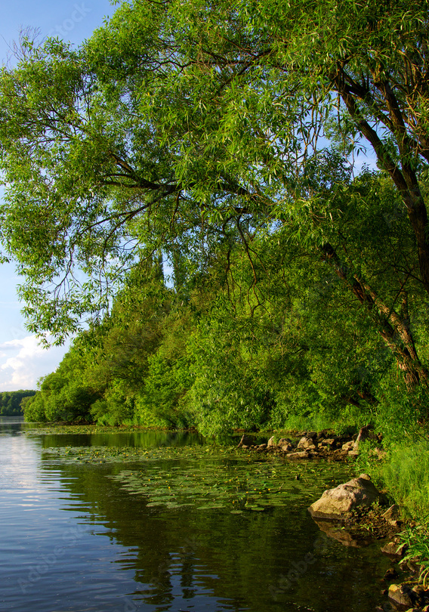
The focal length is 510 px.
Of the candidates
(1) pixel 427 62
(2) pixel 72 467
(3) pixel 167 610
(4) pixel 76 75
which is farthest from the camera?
(2) pixel 72 467

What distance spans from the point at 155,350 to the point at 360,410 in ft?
92.8

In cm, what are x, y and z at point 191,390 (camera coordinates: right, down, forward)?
(-156, 572, 3472)

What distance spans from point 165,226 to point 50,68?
4.27 meters

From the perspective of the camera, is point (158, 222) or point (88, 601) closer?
point (88, 601)

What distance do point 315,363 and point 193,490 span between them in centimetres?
851

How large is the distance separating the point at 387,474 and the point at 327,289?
5323 mm

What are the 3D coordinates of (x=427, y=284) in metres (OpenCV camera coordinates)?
(4.75, -0.48, 11.41)

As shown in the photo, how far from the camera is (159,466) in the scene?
2022cm

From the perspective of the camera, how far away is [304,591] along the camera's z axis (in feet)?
23.1

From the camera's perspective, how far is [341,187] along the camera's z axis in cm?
973

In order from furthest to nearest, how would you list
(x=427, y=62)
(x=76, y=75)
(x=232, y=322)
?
(x=232, y=322) → (x=76, y=75) → (x=427, y=62)

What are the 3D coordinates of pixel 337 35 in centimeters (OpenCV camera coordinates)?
(191, -415, 811)

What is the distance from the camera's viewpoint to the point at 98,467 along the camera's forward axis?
66.9 ft

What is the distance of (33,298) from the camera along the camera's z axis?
39.9 feet

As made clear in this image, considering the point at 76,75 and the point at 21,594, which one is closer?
the point at 21,594

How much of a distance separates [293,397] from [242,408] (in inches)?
219

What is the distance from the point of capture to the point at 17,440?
36.6 metres

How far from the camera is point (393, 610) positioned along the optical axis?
247 inches

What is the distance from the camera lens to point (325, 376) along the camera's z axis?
22.3 meters

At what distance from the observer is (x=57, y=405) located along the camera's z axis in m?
61.1

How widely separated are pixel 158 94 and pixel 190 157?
218 centimetres

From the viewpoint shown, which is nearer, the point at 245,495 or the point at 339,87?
the point at 339,87
